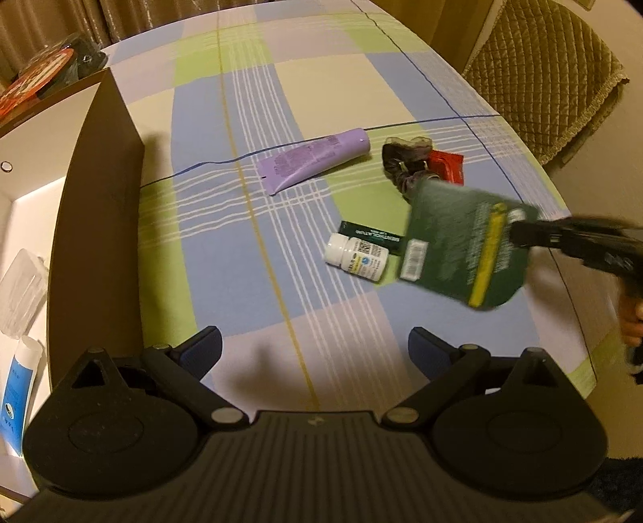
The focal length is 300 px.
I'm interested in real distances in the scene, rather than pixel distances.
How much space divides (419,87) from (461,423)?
43.1 centimetres

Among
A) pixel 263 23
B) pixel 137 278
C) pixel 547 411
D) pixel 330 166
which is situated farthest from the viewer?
pixel 263 23

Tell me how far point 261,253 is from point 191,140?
0.16 m

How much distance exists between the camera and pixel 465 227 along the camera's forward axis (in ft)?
0.71

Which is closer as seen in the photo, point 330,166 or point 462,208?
point 462,208

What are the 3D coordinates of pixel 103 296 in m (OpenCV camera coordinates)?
(-0.140, 0.027, 0.161)

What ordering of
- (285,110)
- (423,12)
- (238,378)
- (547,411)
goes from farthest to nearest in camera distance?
1. (423,12)
2. (285,110)
3. (238,378)
4. (547,411)

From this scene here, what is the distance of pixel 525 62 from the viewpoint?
538 millimetres

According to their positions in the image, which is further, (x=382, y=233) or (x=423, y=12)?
(x=423, y=12)

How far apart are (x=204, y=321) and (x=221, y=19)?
558 millimetres

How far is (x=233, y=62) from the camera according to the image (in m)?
0.36

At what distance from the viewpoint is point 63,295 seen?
115 millimetres

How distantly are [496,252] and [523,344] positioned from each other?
10.1 centimetres

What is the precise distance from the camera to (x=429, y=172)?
24.5 cm

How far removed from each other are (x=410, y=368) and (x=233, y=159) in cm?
25.2

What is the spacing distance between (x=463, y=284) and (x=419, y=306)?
42 mm

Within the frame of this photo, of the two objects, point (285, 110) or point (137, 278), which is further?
point (285, 110)

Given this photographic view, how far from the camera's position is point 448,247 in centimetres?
22.5

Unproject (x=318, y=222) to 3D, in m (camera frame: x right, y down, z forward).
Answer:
(0.002, -0.030, 0.261)

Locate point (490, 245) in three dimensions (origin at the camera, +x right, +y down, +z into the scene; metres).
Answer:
(0.140, -0.009, 0.211)

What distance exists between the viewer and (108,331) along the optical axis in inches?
6.19

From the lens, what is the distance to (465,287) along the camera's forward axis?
0.23m

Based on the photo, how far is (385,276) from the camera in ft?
0.80
